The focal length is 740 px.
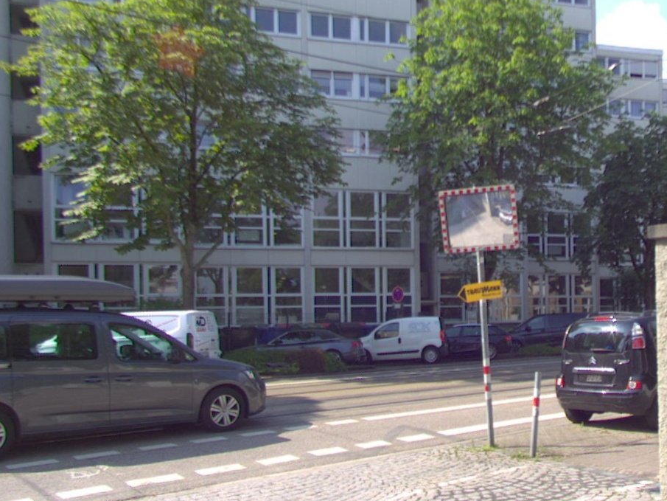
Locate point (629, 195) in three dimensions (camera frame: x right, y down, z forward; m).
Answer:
(14.69, -2.77, 35.05)

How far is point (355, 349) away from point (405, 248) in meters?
13.3

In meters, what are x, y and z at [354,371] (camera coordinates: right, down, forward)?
(0.63, 3.33, 20.91)

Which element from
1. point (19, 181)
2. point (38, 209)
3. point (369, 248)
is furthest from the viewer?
point (38, 209)

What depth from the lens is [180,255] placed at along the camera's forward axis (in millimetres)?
33824

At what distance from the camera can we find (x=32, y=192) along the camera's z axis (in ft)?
112

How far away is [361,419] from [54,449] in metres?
4.01

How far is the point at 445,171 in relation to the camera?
110 ft

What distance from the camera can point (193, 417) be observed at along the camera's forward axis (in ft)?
32.1

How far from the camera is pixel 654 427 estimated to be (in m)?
9.17

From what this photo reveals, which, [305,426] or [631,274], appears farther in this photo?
[631,274]

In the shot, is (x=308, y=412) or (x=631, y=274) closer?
(x=308, y=412)

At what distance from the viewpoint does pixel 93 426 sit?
29.9 feet

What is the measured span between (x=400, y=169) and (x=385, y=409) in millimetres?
26088

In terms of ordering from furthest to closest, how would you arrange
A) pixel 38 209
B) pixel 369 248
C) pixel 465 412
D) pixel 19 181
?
pixel 38 209, pixel 369 248, pixel 19 181, pixel 465 412

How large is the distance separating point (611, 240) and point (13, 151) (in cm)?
2835

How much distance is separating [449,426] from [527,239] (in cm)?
327

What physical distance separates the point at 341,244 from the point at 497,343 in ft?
37.1

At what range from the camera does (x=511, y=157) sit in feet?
103

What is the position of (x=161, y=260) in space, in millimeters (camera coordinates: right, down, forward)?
(-8390, 583, 38985)

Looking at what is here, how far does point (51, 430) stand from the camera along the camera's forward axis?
349 inches

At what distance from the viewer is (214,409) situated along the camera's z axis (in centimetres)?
1000

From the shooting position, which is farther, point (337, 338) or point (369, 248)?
point (369, 248)
